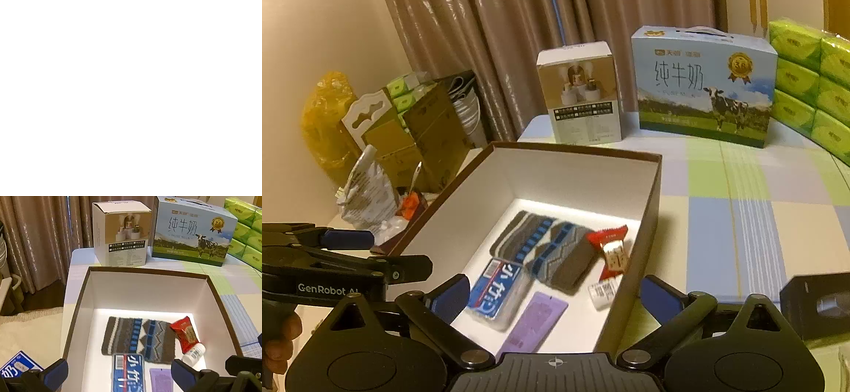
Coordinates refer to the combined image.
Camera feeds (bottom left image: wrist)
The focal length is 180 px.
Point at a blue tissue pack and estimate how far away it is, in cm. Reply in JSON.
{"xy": [128, 381], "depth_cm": 27.3}
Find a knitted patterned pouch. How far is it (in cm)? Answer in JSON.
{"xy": [136, 340], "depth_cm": 33.1}
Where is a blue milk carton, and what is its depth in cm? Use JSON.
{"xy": [16, 369], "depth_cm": 47.8}
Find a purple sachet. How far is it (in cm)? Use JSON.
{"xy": [162, 386], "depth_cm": 28.4}
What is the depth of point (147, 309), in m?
0.40
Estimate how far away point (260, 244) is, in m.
0.51
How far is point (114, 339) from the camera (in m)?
0.34
